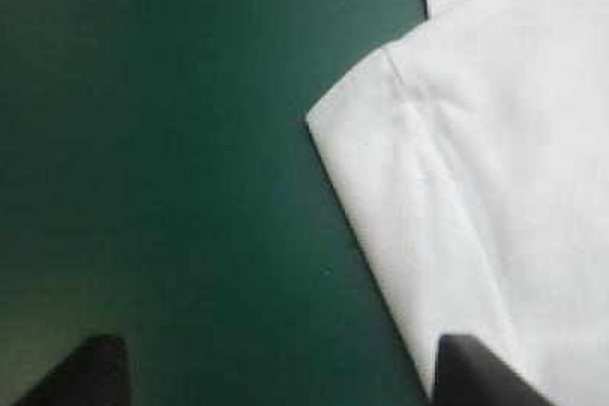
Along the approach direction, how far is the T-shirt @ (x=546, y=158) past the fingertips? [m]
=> 0.154
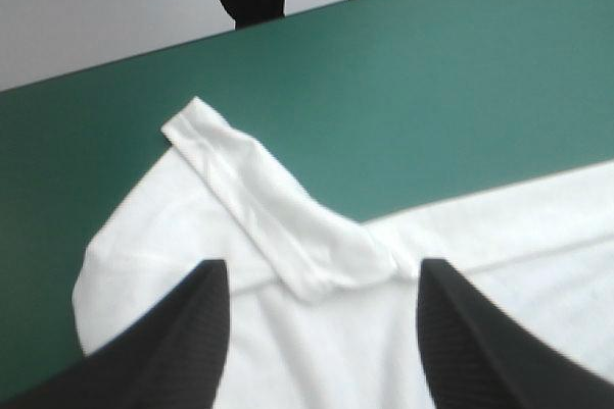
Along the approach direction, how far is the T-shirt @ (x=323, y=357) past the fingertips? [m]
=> 0.162
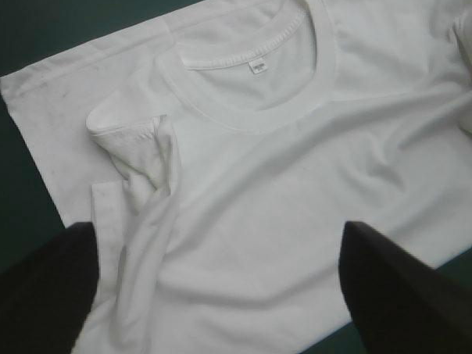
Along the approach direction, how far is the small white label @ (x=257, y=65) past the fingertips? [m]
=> 0.294
